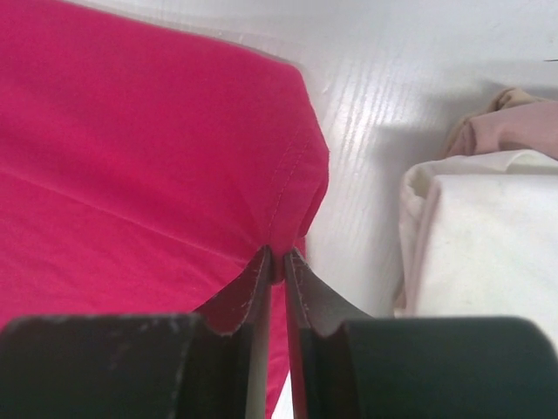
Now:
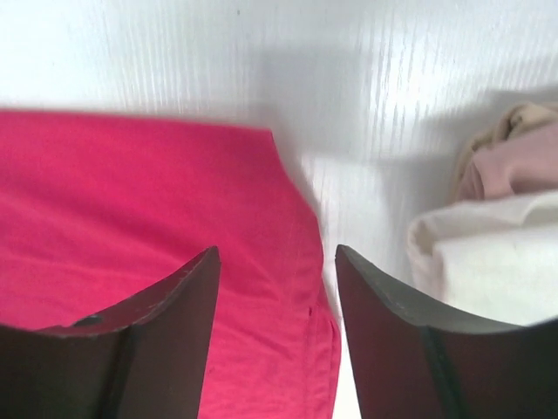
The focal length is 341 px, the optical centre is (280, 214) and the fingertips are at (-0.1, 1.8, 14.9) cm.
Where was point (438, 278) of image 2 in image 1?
[431, 209]
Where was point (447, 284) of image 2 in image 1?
[440, 212]
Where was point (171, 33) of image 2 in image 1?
out of view
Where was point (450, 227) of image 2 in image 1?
[444, 172]
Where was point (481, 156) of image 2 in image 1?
[477, 118]
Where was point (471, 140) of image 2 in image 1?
[462, 117]
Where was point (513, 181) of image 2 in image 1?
[500, 140]
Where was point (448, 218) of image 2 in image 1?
[443, 165]
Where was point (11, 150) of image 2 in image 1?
[12, 33]
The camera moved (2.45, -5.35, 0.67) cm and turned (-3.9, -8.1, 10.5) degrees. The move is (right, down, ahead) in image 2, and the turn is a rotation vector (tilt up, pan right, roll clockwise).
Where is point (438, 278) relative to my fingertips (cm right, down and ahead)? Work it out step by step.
Same point in image 1: (431, 209)
Lens distortion: small
Without the rotation = (431, 209) rotated by (3.9, 8.1, -10.5) degrees = (488, 150)
Parallax in y = 150 - 278 = -128 px
Pixels from centre = 150 - 214 = -64 px
Depth = (focal length * move down - pixels from centre * move ahead) / parallax = (341 * (-5.35) - (-64) * 0.67) / (-128) = (-1824.35 - (-42.88)) / (-128) = -1781.47 / (-128) = 13.9 cm
Right of the camera = (x - centre x) * depth / focal length = (438 - 280) * 13.9 / 341 = 6.4 cm
Down from the camera = (y - centre y) * depth / focal length = (278 - 214) * 13.9 / 341 = 2.6 cm
Offset = (right, down, depth) - fingertips = (6.4, 2.6, 13.9) - (-0.1, 1.8, 14.9) = (6.5, 0.8, -1.0) cm
Would closing now pinch that exact spot? no
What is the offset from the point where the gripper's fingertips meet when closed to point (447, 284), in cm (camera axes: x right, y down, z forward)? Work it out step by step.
Same point in image 1: (440, 212)
Lens distortion: small
Without the rotation = (440, 212) rotated by (3.9, 8.1, -10.5) degrees = (499, 151)
Parallax in y = 151 - 284 = -133 px
Pixels from centre = 151 - 214 = -63 px
Depth = (focal length * move down - pixels from centre * move ahead) / parallax = (341 * (-5.35) - (-63) * 0.67) / (-133) = (-1824.35 - (-42.21)) / (-133) = -1782.14 / (-133) = 13.4 cm
Right of the camera = (x - centre x) * depth / focal length = (447 - 280) * 13.4 / 341 = 6.6 cm
Down from the camera = (y - centre y) * depth / focal length = (284 - 214) * 13.4 / 341 = 2.8 cm
Offset = (right, down, depth) - fingertips = (6.6, 2.8, 13.4) - (-0.1, 1.8, 14.9) = (6.7, 1.0, -1.5) cm
Would closing now pinch that exact spot? no
